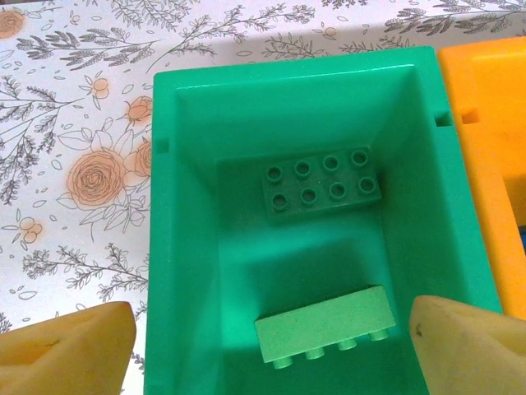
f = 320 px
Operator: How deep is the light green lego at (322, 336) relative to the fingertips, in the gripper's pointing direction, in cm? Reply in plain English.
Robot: The approach-axis offset between the TCP and the light green lego at (322, 336) is 3.5 cm.
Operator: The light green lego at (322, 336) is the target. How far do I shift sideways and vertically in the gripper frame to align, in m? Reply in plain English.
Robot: To line the gripper up with the light green lego at (322, 336) in its own frame, it should move 0.024 m to the right and 0.049 m down.
